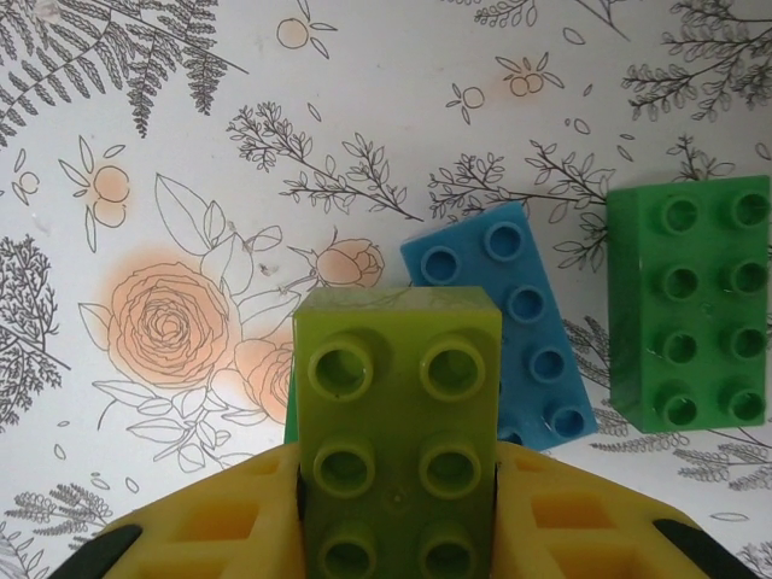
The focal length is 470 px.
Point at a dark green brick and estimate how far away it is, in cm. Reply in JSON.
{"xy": [690, 316], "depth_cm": 11.6}
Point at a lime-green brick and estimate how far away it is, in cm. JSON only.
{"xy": [397, 373], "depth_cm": 7.1}
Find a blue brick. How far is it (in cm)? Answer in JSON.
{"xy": [514, 326], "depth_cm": 11.6}
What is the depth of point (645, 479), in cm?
14.3
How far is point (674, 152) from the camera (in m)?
0.129
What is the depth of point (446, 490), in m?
0.072
